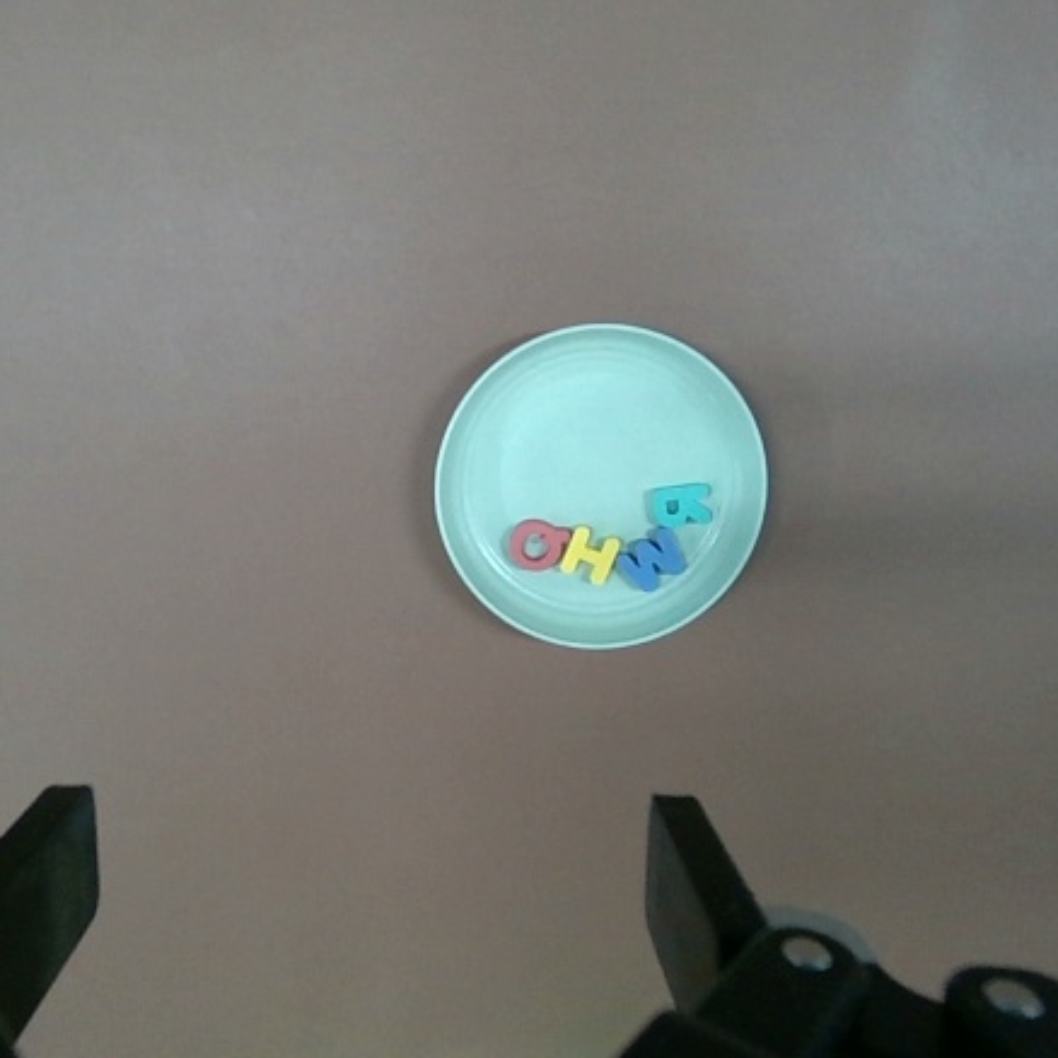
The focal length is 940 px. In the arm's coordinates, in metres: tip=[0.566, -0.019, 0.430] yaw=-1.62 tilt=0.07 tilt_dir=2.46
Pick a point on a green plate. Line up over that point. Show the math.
Green plate: at (600, 416)
Spot straight below the gripper: (446, 490)
Offset right in the picture ≈ 0.095 m
Offset up in the picture ≈ 0.043 m
Picture right, in the arm's axes = (cos(yaw), sin(yaw)) = (cos(-1.62), sin(-1.62)) = (-0.049, -0.999)
Picture up, in the arm's axes = (-sin(yaw), cos(yaw)) = (0.999, -0.049)
Move = offset right · picture right + offset up · picture up = 0.095 · (-0.049, -0.999) + 0.043 · (0.999, -0.049) = (0.038, -0.097) m
Target = tip + move = (0.566, -0.019) + (0.038, -0.097) = (0.604, -0.116) m
Length of the move = √(0.038² + (-0.097)²) = 0.104 m
Lined up to begin with (within 0.02 m)? 0.104 ≥ 0.02, so no
